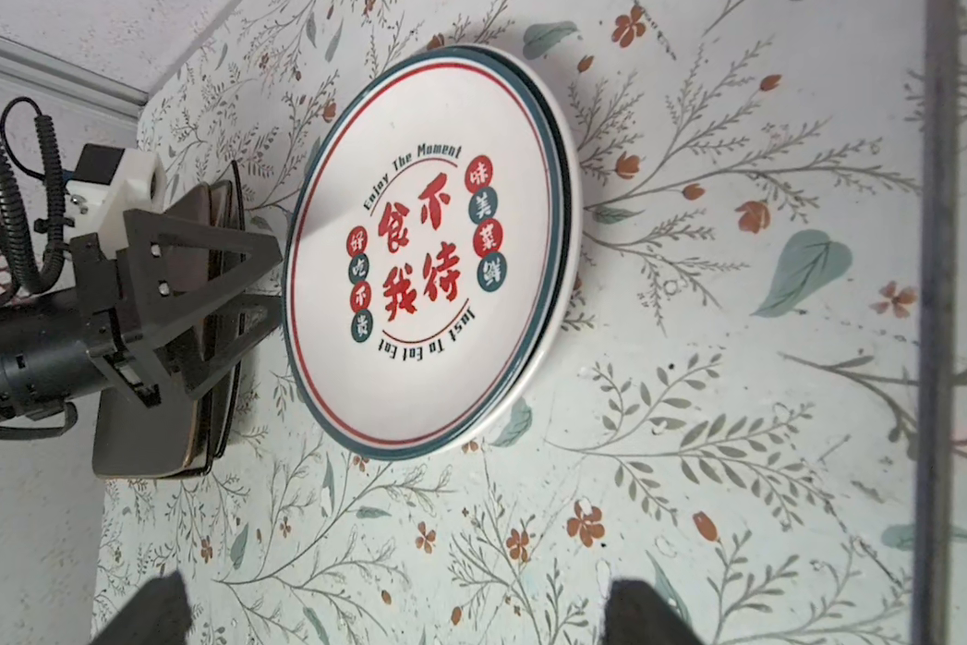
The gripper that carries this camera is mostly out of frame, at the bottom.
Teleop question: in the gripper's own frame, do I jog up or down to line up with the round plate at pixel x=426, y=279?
Down
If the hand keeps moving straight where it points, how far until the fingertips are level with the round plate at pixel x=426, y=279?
9.2 inches
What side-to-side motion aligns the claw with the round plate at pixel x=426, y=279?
Right by 0.7 inches
